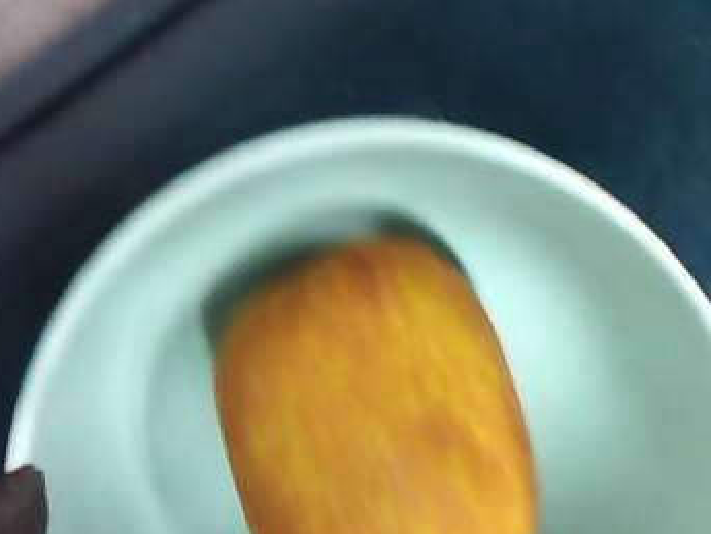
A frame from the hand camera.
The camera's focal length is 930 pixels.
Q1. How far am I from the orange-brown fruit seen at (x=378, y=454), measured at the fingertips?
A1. 37 mm.

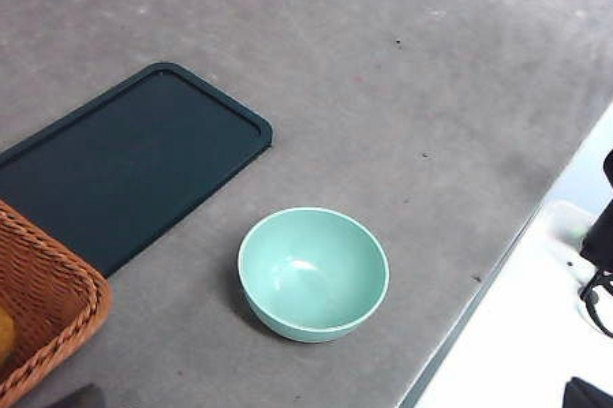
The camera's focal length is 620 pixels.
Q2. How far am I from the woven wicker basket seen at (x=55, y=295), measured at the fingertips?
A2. 392 mm.

